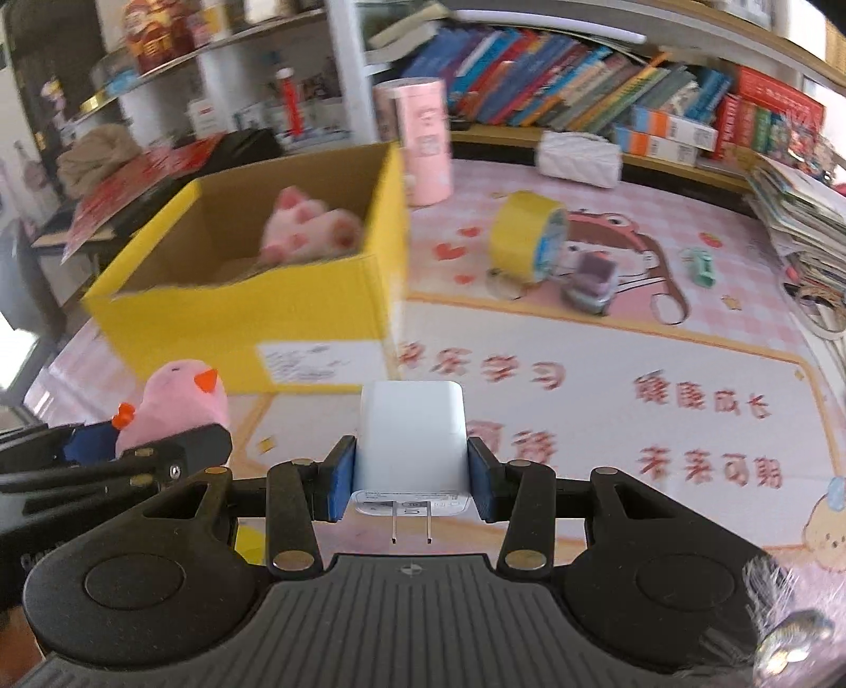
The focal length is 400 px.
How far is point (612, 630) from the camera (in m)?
0.038
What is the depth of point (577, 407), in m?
0.264
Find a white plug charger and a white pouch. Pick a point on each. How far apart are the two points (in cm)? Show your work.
White plug charger: at (413, 437), depth ~ 13.4 cm
White pouch: at (579, 151), depth ~ 47.4 cm
Offset in the image plane ~ 39.7 cm
Depth offset = 47.4 - 13.4 = 34.0 cm
Straight-line distance = sqrt(offset in the image plane**2 + depth offset**2) = sqrt(39.7**2 + 34.0**2) = 52.3 cm
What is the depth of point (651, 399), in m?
0.258
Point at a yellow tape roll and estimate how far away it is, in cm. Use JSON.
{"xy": [526, 244], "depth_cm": 30.7}
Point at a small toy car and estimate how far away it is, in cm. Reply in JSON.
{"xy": [590, 283], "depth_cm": 30.8}
